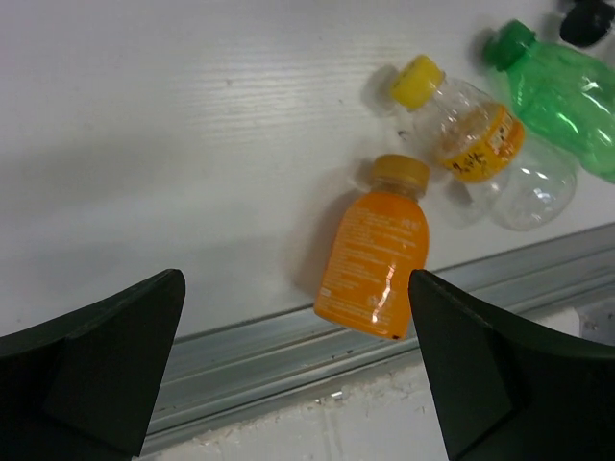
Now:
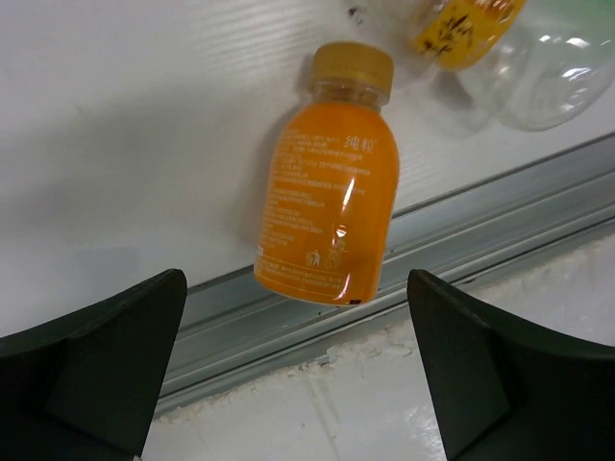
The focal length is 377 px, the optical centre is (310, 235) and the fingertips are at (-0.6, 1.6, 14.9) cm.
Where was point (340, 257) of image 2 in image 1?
[391, 302]
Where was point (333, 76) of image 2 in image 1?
[389, 176]
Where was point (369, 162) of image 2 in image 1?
[415, 238]
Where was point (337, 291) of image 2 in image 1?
[387, 327]
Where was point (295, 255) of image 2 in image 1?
[358, 297]
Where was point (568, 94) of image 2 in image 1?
[538, 210]
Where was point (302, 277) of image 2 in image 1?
[362, 313]
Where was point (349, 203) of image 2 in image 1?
[400, 264]
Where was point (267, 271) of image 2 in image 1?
[333, 307]
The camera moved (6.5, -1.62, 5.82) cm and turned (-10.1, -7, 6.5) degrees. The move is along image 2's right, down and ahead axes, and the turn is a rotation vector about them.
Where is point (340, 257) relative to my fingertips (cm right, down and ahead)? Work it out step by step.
In image 1: (391, 302)
Lens distortion: small
Without the rotation = (391, 302) rotated by (10.1, 7, -6.5) degrees = (443, 224)
Disparity in x = 443 - 340 = 103 px
Pixels from centre = 443 - 310 = 133 px
Depth = (focal length * move right - pixels from centre * move ahead) / disparity = (377 * 6.5 - 133 * 5.82) / 103 = (2450.5 - 774.06) / 103 = 1676.44 / 103 = 16.3 cm
Right of the camera = (x - centre x) * depth / focal length = (340 - 310) * 16.3 / 377 = 1.3 cm
Down from the camera = (y - centre y) * depth / focal length = (257 - 235) * 16.3 / 377 = 1.0 cm
From the fingertips = (right, down, depth) - fingertips = (1.3, 1.0, 16.3) - (-0.6, 1.6, 14.9) = (1.9, -0.6, 1.4) cm
Is that point where the fingertips would close? maybe
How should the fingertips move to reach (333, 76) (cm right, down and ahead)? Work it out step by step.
In image 1: (389, 176)
Lens distortion: small
Without the rotation = (389, 176) rotated by (10.1, 7, -6.5) degrees = (432, 90)
Disparity in x = 432 - 333 = 99 px
Pixels from centre = 432 - 310 = 122 px
Depth = (focal length * move right - pixels from centre * move ahead) / disparity = (377 * 6.5 - 122 * 5.82) / 99 = (2450.5 - 710.04) / 99 = 1740.46 / 99 = 17.6 cm
Right of the camera = (x - centre x) * depth / focal length = (333 - 310) * 17.6 / 377 = 1.1 cm
Down from the camera = (y - centre y) * depth / focal length = (76 - 235) * 17.6 / 377 = -7.4 cm
From the fingertips = (right, down, depth) - fingertips = (1.1, -7.4, 17.6) - (-0.6, 1.6, 14.9) = (1.7, -9.0, 2.7) cm
Is that point where the fingertips would close? no
